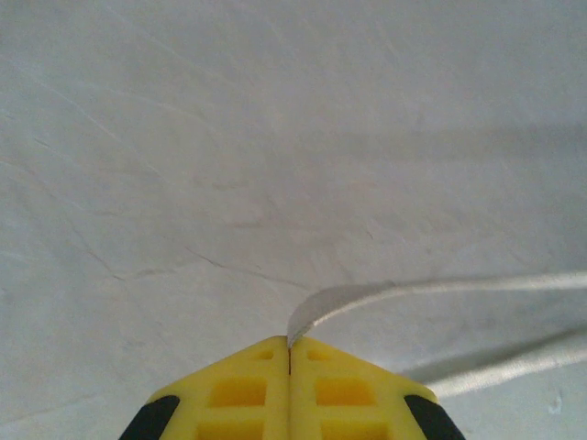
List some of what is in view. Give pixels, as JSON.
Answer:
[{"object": "lace", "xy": [440, 287]}]

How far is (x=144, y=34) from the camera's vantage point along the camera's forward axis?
0.445 feet

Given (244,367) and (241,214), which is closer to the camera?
(244,367)

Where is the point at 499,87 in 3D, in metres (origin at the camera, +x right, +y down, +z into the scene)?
(0.082, -0.052, 0.139)

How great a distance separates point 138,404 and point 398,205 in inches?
5.41

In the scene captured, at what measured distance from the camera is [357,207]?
143mm

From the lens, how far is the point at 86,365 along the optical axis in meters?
0.150

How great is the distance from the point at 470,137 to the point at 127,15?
0.459ft

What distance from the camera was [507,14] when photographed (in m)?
0.136

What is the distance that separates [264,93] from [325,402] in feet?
0.360

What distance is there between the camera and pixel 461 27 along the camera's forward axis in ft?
0.446

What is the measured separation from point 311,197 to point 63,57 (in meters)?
0.109

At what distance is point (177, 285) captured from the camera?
0.481 feet

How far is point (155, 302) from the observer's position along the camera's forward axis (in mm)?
147

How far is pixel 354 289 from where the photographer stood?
14.7cm

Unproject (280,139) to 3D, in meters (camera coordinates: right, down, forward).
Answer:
(-0.003, -0.032, 0.140)
